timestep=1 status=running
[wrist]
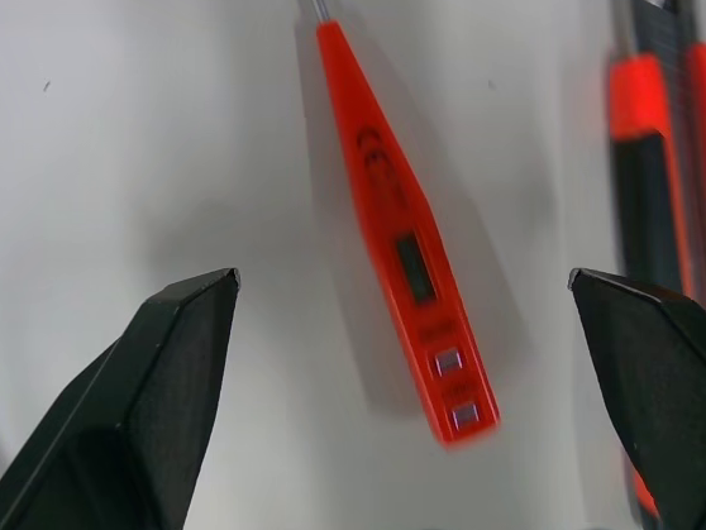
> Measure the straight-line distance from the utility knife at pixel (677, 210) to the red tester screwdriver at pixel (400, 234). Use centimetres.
7.2 centimetres
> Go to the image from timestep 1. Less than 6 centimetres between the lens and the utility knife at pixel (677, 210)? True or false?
false
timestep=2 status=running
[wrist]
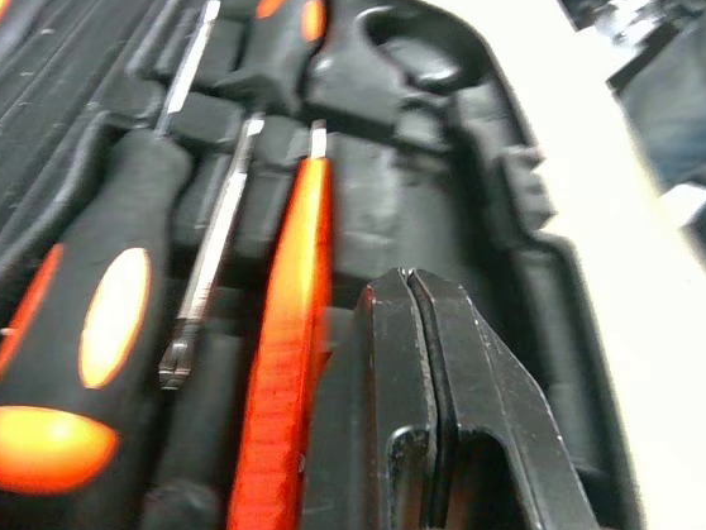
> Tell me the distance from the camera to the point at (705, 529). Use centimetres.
13.3 centimetres
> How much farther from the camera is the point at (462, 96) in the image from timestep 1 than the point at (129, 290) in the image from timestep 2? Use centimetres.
3.0 centimetres
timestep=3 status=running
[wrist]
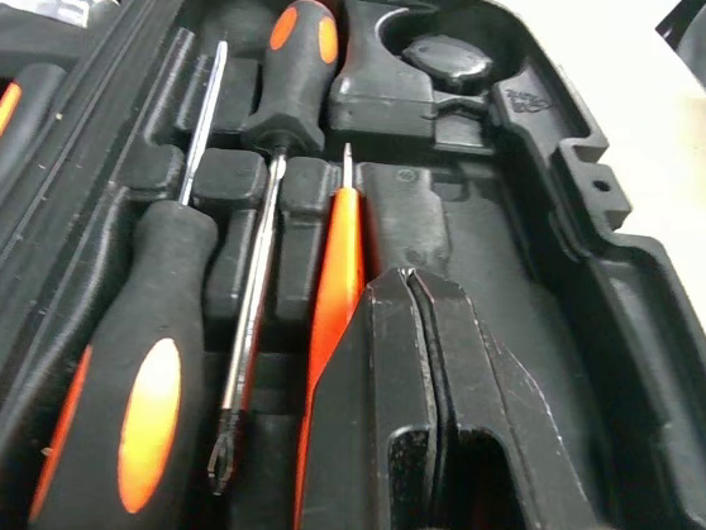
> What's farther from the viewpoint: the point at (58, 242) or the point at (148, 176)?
the point at (148, 176)
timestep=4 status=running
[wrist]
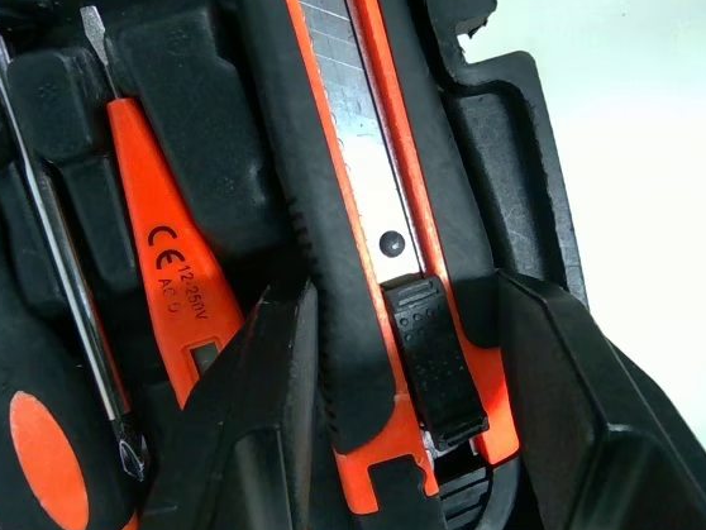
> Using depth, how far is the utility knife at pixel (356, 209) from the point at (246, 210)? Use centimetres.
2.1 centimetres
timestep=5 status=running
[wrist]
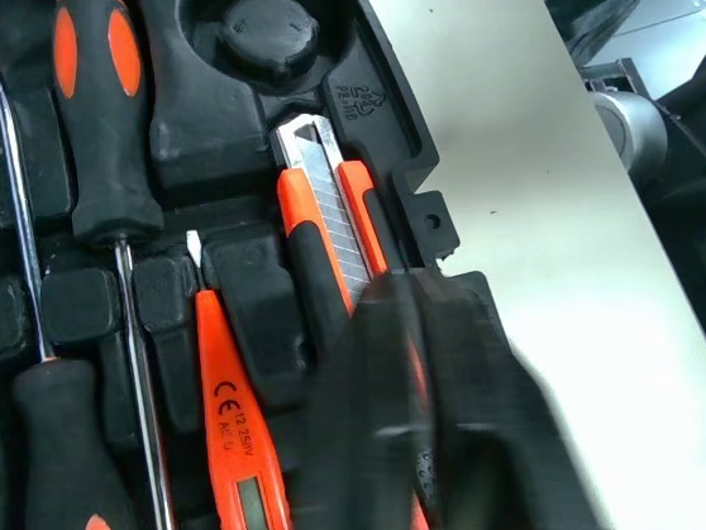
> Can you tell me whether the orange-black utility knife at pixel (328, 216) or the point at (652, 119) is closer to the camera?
the orange-black utility knife at pixel (328, 216)
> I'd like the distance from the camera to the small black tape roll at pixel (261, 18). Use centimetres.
17.5 centimetres
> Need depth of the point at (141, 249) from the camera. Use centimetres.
14.9 centimetres
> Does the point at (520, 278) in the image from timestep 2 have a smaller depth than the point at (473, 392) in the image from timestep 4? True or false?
false
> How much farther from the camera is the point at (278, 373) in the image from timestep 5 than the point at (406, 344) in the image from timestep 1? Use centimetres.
2.0 centimetres
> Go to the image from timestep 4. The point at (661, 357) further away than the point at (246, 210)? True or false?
true
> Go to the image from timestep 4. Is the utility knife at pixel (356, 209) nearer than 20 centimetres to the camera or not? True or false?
true
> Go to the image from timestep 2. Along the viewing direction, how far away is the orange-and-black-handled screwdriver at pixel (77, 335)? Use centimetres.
8.9 centimetres
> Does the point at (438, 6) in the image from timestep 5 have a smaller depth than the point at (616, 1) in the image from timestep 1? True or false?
false
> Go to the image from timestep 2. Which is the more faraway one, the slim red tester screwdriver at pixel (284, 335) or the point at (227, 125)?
the point at (227, 125)
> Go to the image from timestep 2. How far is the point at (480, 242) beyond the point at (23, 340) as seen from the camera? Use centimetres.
6.9 centimetres
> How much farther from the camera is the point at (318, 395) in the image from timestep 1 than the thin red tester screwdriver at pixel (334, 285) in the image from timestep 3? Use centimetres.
2.1 centimetres
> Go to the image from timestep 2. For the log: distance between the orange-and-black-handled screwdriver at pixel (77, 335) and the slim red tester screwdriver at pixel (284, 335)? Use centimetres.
3.7 centimetres
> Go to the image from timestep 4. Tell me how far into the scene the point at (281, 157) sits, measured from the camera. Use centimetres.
9.2 centimetres
